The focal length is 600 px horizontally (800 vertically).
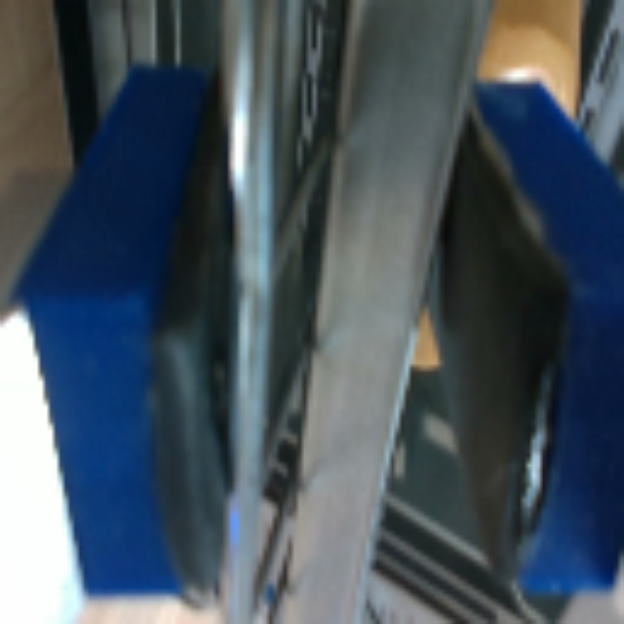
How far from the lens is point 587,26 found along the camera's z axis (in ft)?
0.758

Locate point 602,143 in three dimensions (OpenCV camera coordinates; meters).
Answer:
(0.115, -0.050, 0.241)

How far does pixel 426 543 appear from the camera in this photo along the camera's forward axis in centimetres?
24.5

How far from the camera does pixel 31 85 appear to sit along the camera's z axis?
7.16 inches

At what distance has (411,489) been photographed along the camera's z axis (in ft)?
0.831

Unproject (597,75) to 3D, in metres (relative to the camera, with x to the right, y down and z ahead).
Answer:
(0.108, -0.067, 0.231)

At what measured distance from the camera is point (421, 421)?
0.269m

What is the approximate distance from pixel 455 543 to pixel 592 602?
0.168 ft

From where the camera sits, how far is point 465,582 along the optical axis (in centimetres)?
23.9

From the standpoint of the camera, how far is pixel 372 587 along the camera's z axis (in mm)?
251

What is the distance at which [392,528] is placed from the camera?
0.247m

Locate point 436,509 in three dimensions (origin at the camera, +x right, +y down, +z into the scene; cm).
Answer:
(5.1, 6.2, 25.0)

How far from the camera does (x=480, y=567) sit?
0.240 meters
